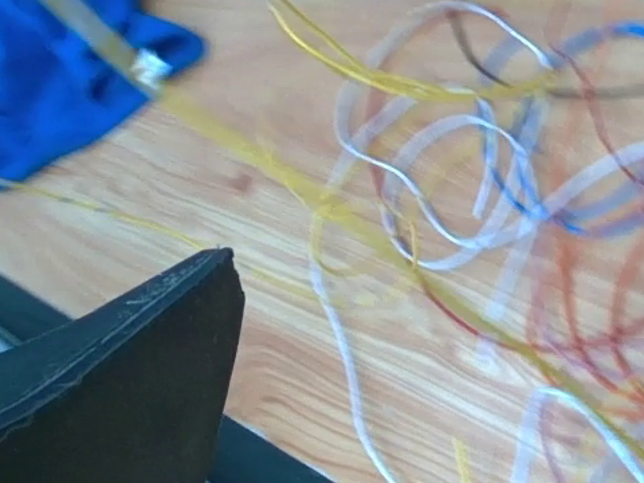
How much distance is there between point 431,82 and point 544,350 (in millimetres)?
159

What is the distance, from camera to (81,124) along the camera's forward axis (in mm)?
644

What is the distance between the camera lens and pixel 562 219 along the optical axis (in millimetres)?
358

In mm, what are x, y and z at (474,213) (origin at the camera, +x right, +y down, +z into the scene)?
(71, -13, 392)

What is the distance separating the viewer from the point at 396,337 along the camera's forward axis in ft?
1.32

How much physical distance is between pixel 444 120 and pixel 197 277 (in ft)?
1.00

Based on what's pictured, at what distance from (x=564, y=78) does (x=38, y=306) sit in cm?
40.7

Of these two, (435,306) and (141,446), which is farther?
(435,306)

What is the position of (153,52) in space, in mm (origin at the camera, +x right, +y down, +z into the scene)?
(-110, -127, 599)

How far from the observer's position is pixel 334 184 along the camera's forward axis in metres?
0.46

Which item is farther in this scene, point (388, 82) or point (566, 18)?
point (388, 82)

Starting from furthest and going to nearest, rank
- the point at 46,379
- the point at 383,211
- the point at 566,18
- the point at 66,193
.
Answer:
1. the point at 66,193
2. the point at 383,211
3. the point at 566,18
4. the point at 46,379

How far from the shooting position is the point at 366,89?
46.8 centimetres

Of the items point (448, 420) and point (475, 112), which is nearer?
point (448, 420)

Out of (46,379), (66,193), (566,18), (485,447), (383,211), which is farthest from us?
(66,193)

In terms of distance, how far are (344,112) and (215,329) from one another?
0.35 meters

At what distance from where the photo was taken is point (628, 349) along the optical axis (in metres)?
0.32

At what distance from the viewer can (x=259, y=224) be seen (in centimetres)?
49.4

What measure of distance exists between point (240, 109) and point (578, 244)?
25.9cm

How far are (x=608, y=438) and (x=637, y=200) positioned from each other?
0.09 m

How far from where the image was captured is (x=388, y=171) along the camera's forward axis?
438mm

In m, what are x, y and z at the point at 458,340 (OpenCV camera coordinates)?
(0.060, 0.043, 0.378)

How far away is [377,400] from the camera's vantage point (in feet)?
1.31
